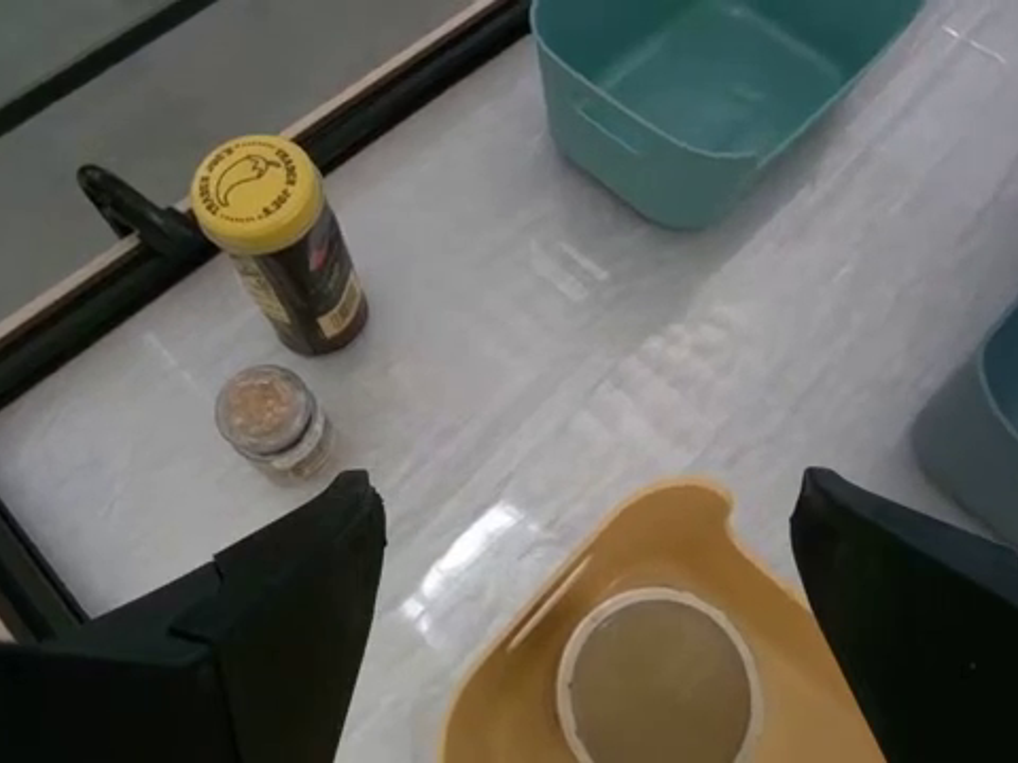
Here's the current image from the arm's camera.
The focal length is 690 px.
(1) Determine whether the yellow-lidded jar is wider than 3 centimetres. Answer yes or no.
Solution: Yes
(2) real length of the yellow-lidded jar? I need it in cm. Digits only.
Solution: 10.8
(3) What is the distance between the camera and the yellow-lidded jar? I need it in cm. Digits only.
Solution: 26.4
